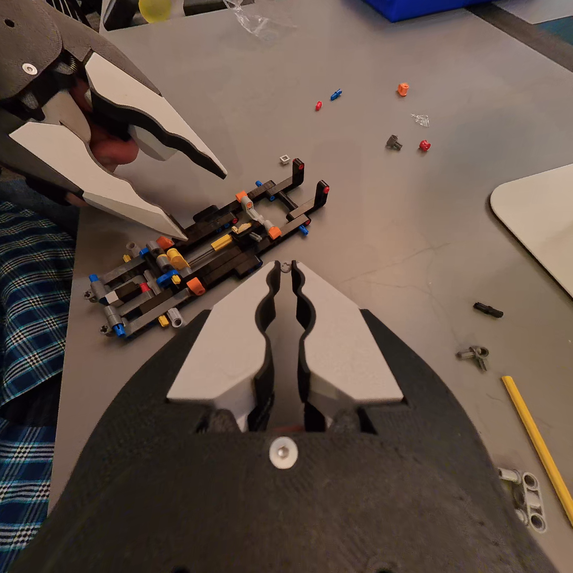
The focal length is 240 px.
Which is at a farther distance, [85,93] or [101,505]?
[85,93]

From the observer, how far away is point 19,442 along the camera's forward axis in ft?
0.511

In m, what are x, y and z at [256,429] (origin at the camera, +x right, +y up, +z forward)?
(-0.018, -0.086, 0.144)

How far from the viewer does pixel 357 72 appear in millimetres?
315

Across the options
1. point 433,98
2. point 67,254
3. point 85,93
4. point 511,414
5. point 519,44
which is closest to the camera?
point 511,414

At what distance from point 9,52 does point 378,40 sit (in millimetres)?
426

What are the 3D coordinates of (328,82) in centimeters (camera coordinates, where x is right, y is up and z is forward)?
(5.3, 26.2, 30.8)

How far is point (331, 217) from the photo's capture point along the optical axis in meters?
0.213

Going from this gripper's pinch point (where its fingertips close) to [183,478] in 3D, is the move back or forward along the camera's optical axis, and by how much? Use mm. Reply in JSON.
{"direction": "back", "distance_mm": 107}

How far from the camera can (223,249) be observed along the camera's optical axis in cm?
20.3

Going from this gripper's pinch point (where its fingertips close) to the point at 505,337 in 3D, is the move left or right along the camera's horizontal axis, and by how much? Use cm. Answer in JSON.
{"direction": "right", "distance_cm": 14.6}

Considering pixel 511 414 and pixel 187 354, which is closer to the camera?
pixel 187 354

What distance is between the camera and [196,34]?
38.9 cm

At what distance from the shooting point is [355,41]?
351mm

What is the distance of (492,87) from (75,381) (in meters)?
0.503

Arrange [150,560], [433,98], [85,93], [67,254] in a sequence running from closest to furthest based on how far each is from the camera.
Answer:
[150,560]
[85,93]
[67,254]
[433,98]

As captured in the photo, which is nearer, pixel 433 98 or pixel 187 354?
pixel 187 354

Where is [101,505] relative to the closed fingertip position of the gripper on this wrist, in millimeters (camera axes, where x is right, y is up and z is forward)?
(-33, -53, -110)

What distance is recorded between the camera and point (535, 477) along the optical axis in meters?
0.122

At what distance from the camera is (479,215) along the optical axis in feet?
0.673

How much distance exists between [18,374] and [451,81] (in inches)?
20.12

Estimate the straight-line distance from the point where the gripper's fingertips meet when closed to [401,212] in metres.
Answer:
0.127

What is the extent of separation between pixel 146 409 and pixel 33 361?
0.182 m

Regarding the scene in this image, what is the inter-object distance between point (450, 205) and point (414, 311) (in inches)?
4.35

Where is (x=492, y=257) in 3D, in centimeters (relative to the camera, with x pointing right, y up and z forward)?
(16.1, 2.2, 18.7)

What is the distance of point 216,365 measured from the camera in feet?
0.236

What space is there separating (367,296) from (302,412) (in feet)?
0.300
